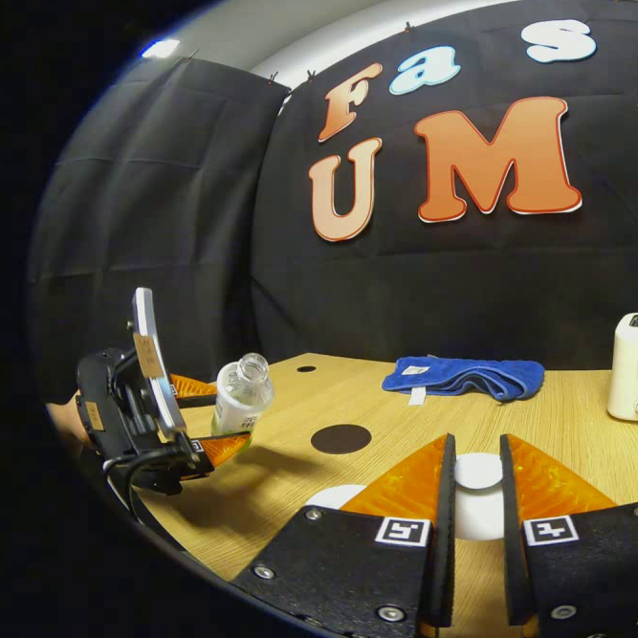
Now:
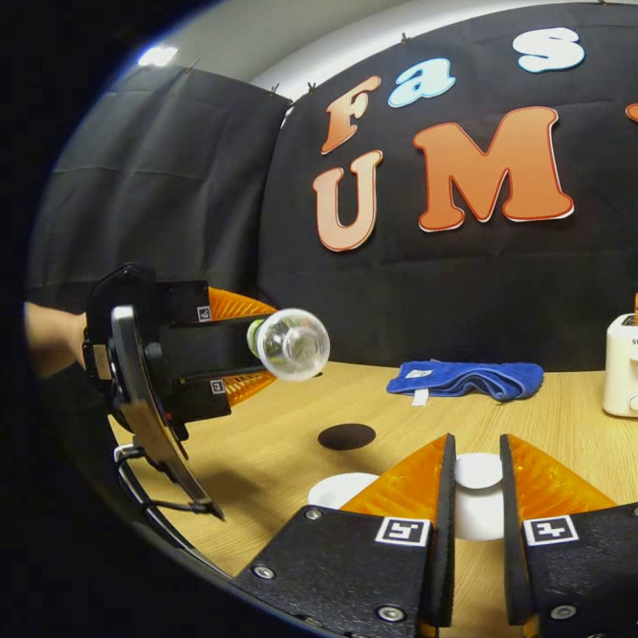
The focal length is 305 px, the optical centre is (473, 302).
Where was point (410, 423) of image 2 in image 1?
[408, 423]
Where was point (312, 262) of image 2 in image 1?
[306, 252]
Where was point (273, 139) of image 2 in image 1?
[269, 126]
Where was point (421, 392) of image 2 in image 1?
[418, 390]
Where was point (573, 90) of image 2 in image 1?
[583, 82]
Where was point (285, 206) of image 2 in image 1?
[280, 194]
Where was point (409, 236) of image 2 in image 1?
[408, 227]
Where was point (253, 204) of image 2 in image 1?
[247, 192]
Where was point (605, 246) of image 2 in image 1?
[613, 242]
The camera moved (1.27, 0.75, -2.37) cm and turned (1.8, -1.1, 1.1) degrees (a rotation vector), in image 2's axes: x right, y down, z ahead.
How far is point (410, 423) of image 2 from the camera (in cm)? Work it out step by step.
Same point in image 1: (408, 423)
Lens distortion: too large to triangulate
Depth by eye: about 46.1 cm
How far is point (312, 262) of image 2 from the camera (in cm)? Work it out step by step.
Same point in image 1: (306, 252)
Lens distortion: too large to triangulate
Depth by eye: about 85.2 cm
